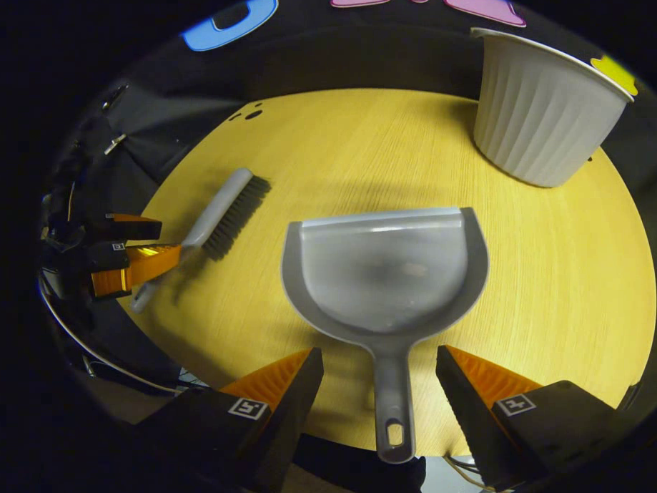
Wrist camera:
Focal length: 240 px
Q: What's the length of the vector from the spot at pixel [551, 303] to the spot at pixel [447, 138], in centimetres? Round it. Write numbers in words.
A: Thirty centimetres
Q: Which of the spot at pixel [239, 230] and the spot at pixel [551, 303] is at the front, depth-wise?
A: The spot at pixel [551, 303]
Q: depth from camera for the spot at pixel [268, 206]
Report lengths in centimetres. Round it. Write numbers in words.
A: Thirty-one centimetres
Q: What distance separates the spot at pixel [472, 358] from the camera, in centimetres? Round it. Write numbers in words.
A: Ten centimetres
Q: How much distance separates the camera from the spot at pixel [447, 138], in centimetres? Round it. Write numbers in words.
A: Twenty-eight centimetres
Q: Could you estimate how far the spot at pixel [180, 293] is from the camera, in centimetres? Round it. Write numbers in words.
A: Twenty-nine centimetres
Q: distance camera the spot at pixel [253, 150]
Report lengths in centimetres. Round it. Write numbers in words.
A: Thirty-eight centimetres
